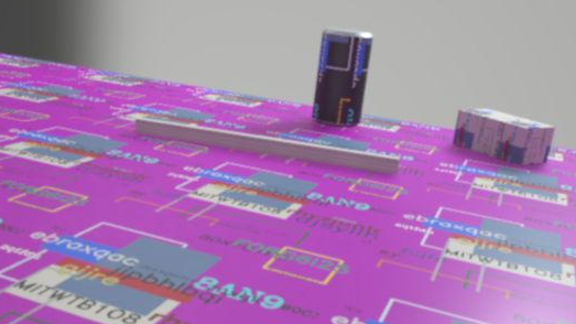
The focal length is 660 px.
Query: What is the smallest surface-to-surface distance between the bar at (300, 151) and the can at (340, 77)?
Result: 0.18 meters
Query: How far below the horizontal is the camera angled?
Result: 15°
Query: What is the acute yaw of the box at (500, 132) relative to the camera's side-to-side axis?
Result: 57°
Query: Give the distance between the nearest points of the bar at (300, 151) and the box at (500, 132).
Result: 0.17 meters
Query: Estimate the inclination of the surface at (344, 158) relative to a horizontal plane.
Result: 90°
